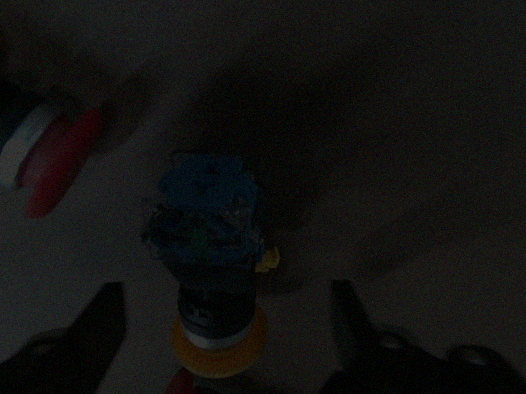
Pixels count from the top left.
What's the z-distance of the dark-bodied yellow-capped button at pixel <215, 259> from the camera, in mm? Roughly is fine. 125 mm
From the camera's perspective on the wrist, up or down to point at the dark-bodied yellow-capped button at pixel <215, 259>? Up
